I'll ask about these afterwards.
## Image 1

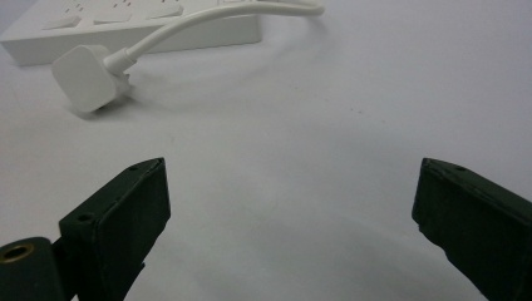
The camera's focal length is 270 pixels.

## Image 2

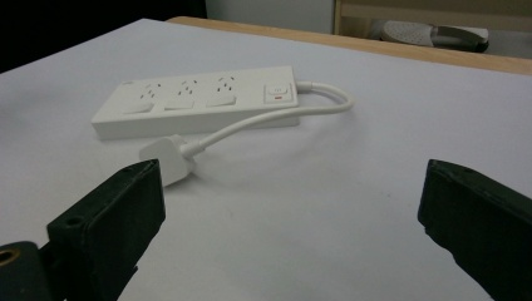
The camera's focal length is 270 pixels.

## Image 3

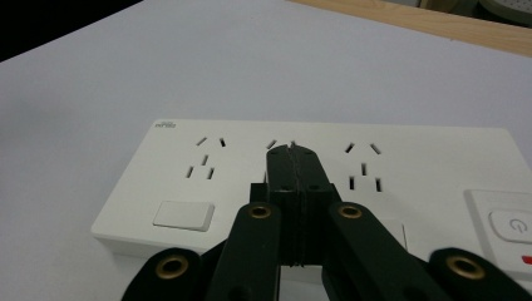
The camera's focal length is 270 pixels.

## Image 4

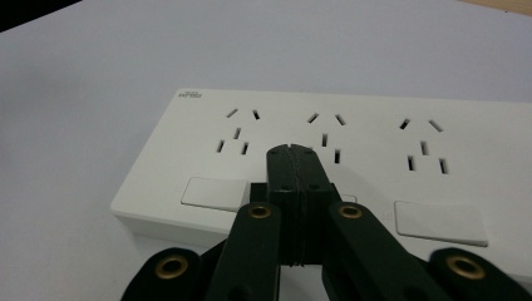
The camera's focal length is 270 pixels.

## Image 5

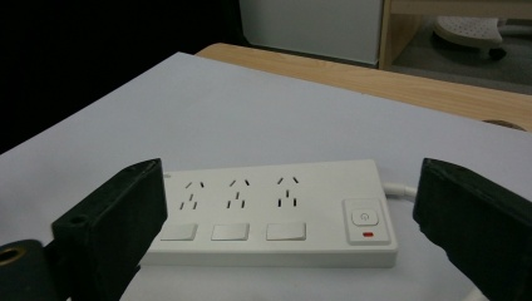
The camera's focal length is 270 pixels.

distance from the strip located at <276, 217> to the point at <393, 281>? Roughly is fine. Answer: Roughly 93mm.
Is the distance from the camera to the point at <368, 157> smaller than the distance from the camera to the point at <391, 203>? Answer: Nope.
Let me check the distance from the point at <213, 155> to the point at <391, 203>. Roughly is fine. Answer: Roughly 192mm.
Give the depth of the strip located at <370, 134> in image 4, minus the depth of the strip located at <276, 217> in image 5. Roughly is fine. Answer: -86mm.
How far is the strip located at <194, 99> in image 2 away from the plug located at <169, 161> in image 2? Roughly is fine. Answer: Roughly 93mm.
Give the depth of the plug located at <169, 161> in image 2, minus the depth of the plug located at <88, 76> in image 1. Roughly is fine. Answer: 46mm.
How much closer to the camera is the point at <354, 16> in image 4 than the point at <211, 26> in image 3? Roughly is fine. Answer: 81mm.
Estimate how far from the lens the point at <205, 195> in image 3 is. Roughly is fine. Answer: Roughly 143mm.
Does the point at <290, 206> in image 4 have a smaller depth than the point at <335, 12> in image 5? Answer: Yep.
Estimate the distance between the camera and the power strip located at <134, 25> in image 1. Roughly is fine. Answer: Roughly 215mm.
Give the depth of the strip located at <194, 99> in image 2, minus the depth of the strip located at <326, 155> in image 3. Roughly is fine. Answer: 137mm.
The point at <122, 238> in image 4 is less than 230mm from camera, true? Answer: Yep.
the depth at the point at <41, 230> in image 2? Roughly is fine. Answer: Roughly 209mm.
